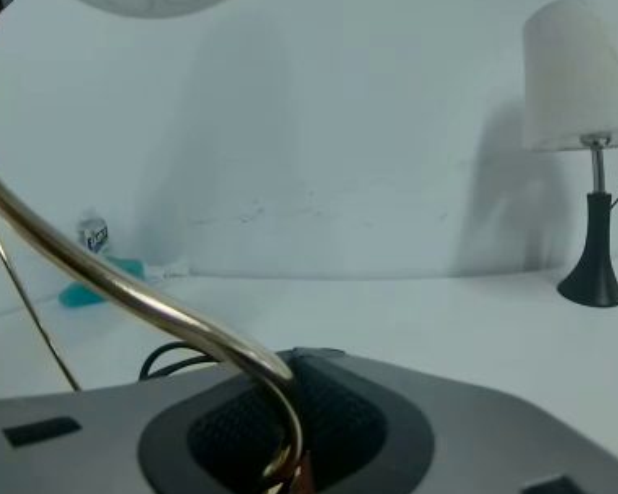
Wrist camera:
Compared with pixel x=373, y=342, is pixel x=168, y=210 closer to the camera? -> No.
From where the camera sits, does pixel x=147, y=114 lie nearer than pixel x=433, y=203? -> No.
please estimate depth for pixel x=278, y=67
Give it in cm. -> Estimated at 38.8 cm.
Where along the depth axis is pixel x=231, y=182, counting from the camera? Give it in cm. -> 46.3 cm or so.
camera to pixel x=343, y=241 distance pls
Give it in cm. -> 42.9 cm, roughly.
